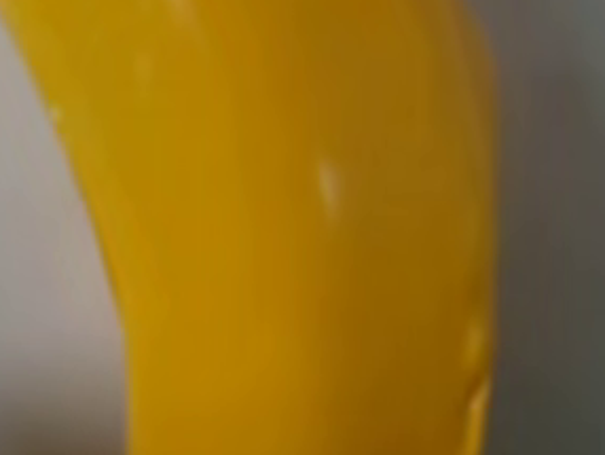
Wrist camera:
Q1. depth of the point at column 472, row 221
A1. 9.6 cm from the camera.

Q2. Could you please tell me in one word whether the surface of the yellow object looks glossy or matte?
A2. Glossy

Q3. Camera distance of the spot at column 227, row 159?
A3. 9.1 cm.

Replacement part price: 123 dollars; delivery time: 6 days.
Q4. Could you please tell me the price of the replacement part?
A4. 123 dollars

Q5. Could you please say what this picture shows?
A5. The picture shows a blurry close-up of a shiny, curved yellow object against a plain greyish background.

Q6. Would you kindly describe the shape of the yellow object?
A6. Curved and thick

